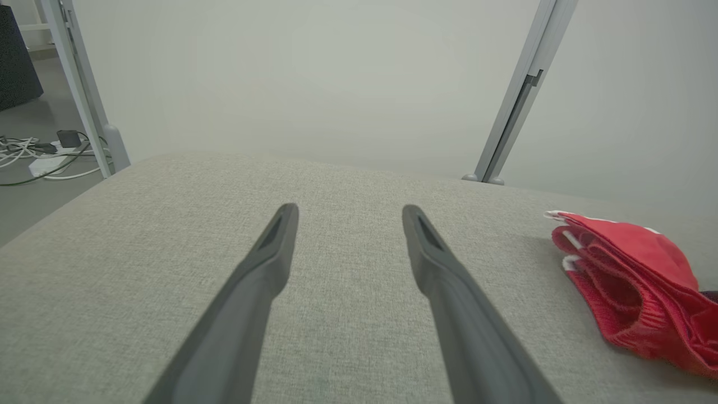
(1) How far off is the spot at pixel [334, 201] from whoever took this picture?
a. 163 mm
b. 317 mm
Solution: b
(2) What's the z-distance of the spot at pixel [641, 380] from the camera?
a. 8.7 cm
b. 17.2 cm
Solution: b
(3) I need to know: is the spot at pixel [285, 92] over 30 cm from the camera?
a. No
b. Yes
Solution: b
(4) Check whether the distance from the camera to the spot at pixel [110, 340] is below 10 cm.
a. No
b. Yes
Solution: a
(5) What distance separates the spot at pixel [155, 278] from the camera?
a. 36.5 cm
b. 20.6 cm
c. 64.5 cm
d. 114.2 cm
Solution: b
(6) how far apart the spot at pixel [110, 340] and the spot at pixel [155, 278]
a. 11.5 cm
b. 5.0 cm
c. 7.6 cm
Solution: b
